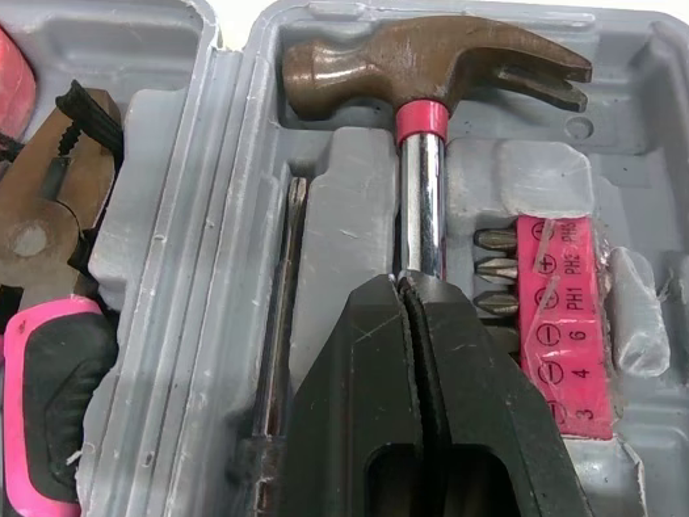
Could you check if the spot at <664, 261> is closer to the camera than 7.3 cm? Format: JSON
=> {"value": false}
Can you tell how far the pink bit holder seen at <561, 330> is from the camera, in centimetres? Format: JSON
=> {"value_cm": 10.3}
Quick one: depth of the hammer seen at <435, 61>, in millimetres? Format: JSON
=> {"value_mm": 127}
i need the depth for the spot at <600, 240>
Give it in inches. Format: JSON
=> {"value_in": 4.4}
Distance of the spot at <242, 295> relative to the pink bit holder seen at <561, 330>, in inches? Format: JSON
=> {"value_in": 2.5}
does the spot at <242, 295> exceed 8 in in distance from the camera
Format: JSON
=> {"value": false}
